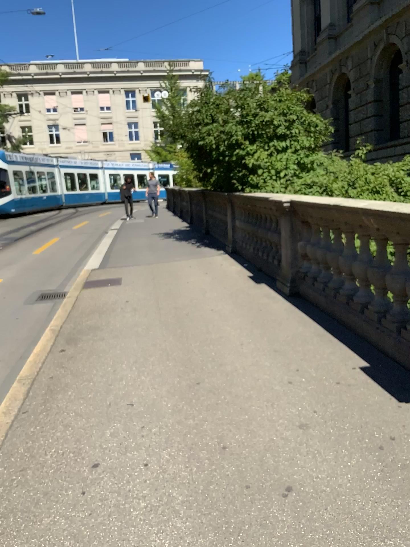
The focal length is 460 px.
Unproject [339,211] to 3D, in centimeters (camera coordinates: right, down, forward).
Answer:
(109, -49, 377)

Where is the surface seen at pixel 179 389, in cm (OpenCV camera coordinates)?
(-18, 77, 306)

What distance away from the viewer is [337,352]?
3.40 metres

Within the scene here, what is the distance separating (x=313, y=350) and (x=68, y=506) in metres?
2.06

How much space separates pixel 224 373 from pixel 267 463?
1.05m

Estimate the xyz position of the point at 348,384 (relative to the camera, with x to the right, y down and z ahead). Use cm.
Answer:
(89, 71, 290)

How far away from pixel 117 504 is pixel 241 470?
58 centimetres

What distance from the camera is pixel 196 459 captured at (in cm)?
229

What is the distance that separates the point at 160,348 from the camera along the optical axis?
3775 millimetres

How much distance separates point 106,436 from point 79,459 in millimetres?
225

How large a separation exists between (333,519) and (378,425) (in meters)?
0.76

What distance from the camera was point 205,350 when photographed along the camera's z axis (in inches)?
144

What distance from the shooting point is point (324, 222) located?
4.07m

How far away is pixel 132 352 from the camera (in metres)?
3.72

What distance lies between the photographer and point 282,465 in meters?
2.18

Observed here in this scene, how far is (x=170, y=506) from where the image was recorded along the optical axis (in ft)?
6.48

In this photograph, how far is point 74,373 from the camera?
3381 millimetres

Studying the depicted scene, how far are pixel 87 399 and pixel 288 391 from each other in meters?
1.29
